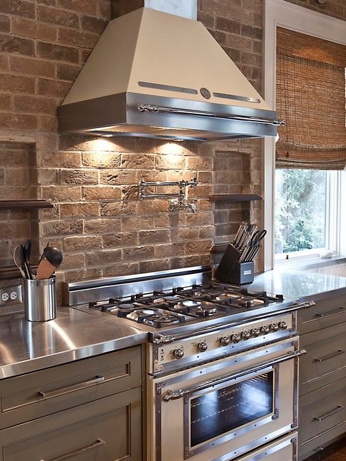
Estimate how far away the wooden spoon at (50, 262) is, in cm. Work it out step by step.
Opposite edges: (53, 246), (41, 280)
Actual size across the view ≈ 14.3 cm
Size in pixels = √((53 - 41)² + (280 - 246)²) = 36 px
Focal length ≈ 550 px
Depth = focal length × actual size / size in pixels = 550 × 14.3 / 36 = 218.5 cm
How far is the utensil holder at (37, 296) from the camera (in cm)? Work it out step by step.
Opposite edges: (39, 279), (39, 322)
Actual size across the view ≈ 17.5 cm
Size in pixels = 322 - 279 = 43 px
Depth = focal length × actual size / size in pixels = 550 × 17.5 / 43 = 223.8 cm
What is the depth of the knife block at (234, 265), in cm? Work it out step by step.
Opposite edges: (230, 243), (231, 285)
Actual size across the view ≈ 23.3 cm
Size in pixels = √((231 - 230)² + (285 - 243)²) = 42 px
Depth = focal length × actual size / size in pixels = 550 × 23.3 / 42 = 305.1 cm
